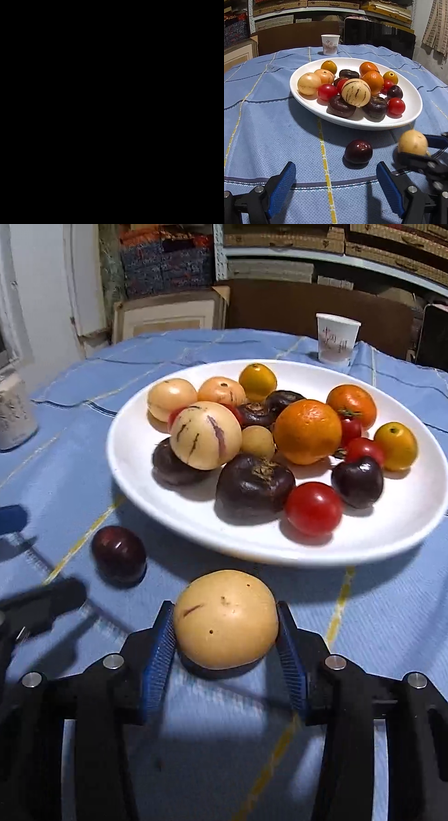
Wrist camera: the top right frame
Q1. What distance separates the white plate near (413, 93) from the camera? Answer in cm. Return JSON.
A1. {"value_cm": 22.1}

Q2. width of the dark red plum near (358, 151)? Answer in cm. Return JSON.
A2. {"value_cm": 3.1}

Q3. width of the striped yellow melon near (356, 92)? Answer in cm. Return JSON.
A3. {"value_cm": 4.0}

